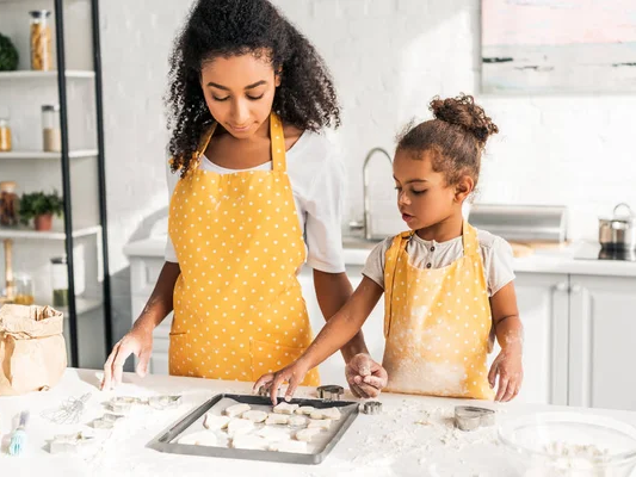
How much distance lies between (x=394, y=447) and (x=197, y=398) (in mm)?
403

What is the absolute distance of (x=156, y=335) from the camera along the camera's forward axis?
3.29 meters

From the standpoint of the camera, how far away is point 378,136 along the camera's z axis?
346cm

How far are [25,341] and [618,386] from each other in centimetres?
194

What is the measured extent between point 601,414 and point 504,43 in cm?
212

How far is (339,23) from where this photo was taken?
3436 mm

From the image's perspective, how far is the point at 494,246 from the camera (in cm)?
165

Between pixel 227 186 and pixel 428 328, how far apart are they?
1.62 ft

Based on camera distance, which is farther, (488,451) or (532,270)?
(532,270)

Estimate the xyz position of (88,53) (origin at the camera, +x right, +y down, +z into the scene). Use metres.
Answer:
(-1.01, -0.81, 3.79)

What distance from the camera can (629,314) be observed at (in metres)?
2.73

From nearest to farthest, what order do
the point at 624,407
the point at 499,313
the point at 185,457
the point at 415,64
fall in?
the point at 185,457, the point at 499,313, the point at 624,407, the point at 415,64

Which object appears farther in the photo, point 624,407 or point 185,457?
point 624,407

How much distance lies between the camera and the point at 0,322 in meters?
1.57

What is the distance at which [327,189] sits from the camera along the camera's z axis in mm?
1764

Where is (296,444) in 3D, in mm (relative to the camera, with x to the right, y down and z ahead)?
(-31, 296, 1244)

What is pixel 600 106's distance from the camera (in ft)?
10.5

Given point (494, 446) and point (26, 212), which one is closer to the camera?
point (494, 446)

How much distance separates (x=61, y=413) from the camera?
1.44m

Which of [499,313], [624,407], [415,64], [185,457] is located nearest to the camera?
[185,457]

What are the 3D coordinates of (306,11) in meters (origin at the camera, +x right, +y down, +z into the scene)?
(-0.05, -0.91, 3.47)

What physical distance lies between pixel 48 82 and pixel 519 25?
2.04 m

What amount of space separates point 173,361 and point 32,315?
0.32 m
